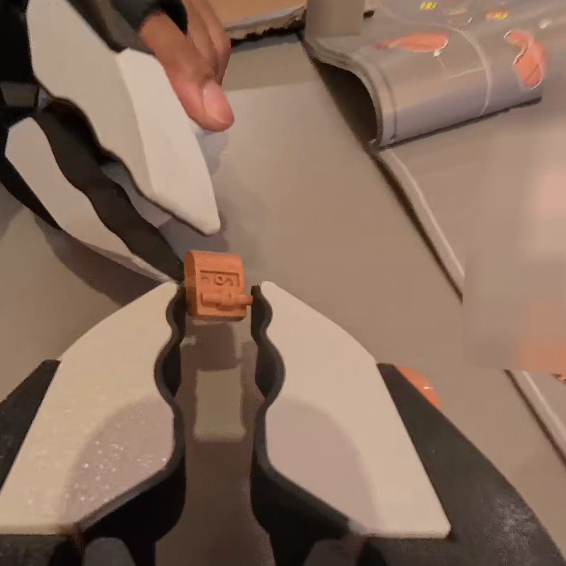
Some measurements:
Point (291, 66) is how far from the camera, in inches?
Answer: 12.5 inches or so.
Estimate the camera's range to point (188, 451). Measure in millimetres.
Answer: It's roughly 181 millimetres from the lens.
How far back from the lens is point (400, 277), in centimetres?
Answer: Somewhere near 22.7 centimetres.
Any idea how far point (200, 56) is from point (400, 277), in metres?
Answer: Just about 0.135 metres.
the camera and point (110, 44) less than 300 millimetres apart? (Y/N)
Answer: Y
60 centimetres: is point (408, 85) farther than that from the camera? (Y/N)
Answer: N
